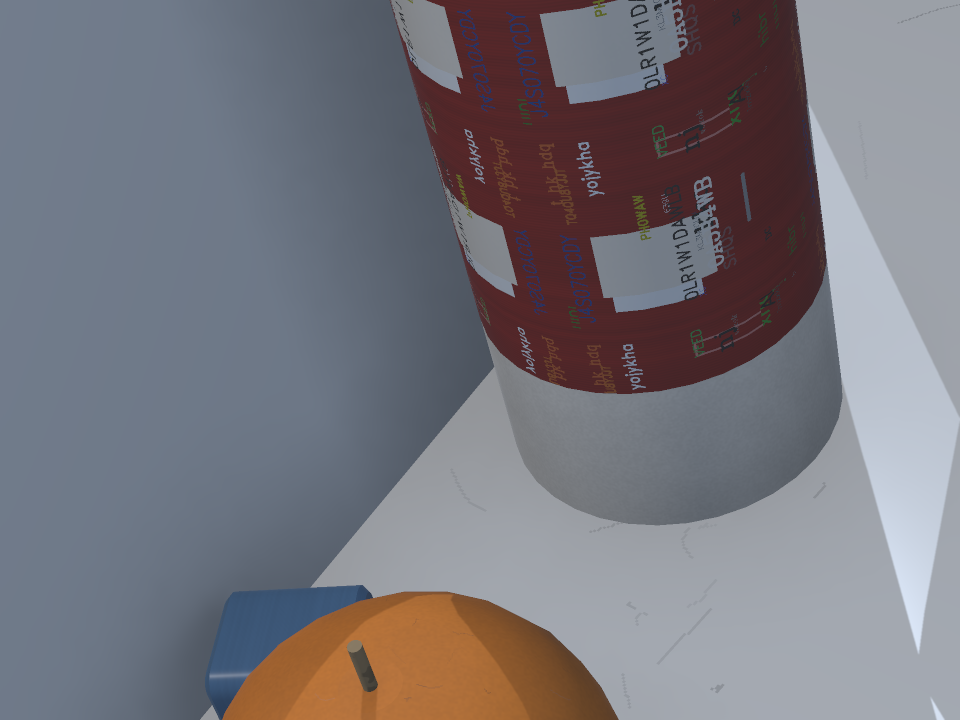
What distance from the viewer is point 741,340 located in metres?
0.39

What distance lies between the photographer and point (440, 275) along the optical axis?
1.442 feet

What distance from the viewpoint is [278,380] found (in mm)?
400

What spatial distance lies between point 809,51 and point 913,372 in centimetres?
13.4

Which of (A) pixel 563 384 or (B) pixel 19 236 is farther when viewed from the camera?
(A) pixel 563 384

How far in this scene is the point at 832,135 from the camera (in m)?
0.51

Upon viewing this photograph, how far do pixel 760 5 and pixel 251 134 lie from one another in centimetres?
10.0

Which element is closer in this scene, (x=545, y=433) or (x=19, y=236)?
(x=19, y=236)

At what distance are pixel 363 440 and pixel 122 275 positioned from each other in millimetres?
92

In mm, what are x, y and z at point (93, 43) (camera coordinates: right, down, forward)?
(-67, -55, 334)

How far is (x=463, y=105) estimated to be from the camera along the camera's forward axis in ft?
1.17

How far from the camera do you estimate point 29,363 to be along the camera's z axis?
1.117 feet

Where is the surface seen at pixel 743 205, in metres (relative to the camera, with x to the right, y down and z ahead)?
(0.050, -0.029, 0.369)

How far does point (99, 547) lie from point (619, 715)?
0.352ft

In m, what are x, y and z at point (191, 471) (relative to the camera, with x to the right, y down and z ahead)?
(-0.057, 0.022, 0.384)

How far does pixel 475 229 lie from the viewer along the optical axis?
1.258ft

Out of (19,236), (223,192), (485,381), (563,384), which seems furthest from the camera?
(485,381)

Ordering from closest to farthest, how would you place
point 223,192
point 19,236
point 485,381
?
point 19,236 → point 223,192 → point 485,381

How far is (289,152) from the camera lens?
15.15 inches

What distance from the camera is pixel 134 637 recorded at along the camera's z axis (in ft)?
1.25

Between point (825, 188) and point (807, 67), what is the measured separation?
54 mm

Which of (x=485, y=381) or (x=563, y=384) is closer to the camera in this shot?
(x=563, y=384)

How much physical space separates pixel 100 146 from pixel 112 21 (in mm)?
22
